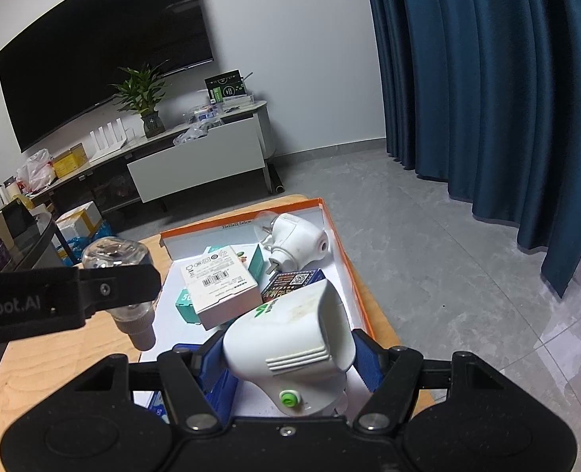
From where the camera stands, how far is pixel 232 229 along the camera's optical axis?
1.289 feet

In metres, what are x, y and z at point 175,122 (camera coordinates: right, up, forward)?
(-0.642, 0.655, 1.503)

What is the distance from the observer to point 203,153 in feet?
3.987

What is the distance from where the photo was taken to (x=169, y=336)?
0.289m

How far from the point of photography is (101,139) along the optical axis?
4.722 feet

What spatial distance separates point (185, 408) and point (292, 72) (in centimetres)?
173.8

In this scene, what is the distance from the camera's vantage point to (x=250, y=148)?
1243 millimetres

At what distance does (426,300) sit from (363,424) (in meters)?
0.798

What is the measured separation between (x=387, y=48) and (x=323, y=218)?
140.7cm

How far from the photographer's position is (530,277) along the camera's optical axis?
71.3cm

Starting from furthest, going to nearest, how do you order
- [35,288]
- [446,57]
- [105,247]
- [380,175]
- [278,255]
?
[380,175] > [446,57] > [278,255] > [105,247] > [35,288]

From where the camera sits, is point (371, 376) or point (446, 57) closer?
point (371, 376)

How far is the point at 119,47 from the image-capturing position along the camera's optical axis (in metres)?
1.177

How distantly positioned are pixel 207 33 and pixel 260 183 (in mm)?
932

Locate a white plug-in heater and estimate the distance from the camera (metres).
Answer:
(290, 344), 0.100 metres

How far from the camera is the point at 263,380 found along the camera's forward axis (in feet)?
0.346

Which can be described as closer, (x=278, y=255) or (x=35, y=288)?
(x=35, y=288)

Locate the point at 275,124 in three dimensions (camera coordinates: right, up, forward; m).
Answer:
(-0.085, 0.661, 1.670)
